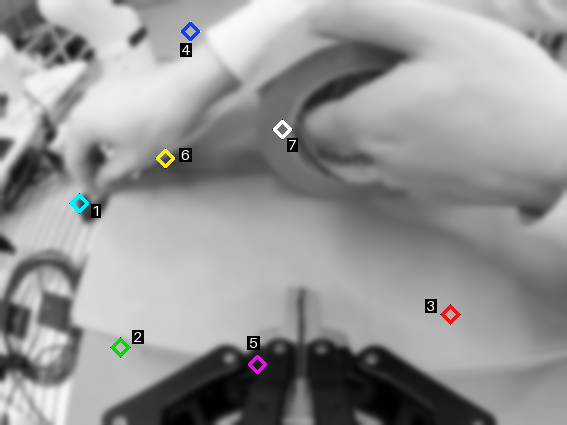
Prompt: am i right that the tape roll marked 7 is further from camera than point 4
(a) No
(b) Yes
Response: a

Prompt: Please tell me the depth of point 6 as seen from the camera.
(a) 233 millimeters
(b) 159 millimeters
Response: a

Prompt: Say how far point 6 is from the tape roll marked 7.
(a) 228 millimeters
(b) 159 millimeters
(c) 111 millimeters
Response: c

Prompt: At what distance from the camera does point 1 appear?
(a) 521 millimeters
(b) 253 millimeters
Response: a

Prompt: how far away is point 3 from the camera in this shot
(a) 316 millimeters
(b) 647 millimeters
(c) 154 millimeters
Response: c

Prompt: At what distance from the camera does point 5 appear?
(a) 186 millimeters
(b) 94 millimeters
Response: b

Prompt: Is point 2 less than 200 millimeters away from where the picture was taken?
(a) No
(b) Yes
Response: a

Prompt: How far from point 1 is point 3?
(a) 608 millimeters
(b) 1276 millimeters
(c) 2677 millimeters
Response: a

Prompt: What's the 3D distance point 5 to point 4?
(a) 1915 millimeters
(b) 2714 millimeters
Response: b

